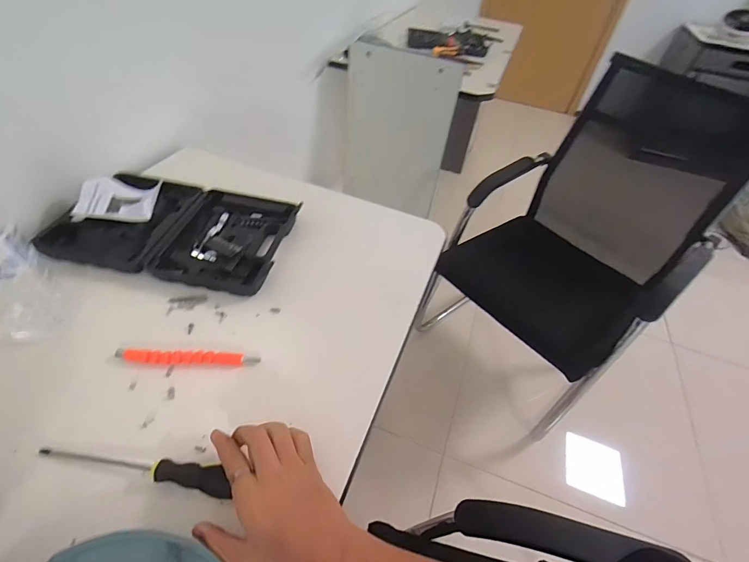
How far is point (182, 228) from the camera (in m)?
0.596
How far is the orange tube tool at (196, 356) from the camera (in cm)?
47.1
